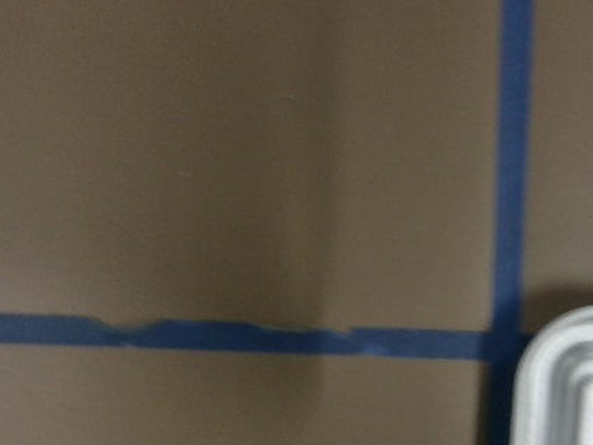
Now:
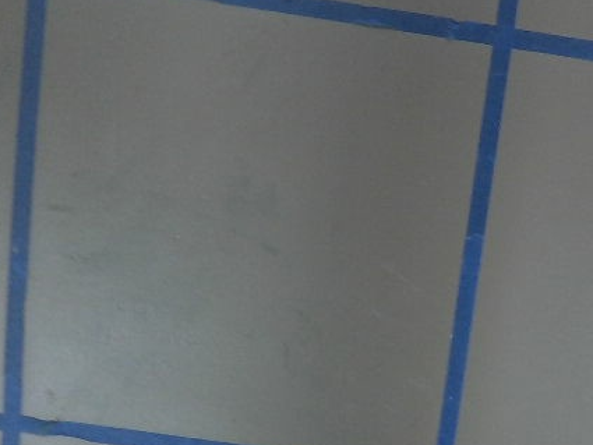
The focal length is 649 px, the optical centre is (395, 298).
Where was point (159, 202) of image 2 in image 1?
out of view
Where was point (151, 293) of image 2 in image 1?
out of view
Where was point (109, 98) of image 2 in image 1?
out of view
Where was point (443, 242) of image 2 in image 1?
out of view
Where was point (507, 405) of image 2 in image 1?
out of view
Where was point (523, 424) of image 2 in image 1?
out of view
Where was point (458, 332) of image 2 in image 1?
out of view
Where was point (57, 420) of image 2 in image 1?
out of view
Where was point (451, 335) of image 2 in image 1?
out of view
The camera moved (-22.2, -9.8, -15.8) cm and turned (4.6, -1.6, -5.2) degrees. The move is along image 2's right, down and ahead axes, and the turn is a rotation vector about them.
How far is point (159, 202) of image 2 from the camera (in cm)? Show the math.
In image 1: out of view, so can't triangulate
Depth by eye ≈ 34.1 cm
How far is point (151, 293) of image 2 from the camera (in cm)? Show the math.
In image 1: out of view, so can't triangulate
Depth by eye ≈ 34.7 cm
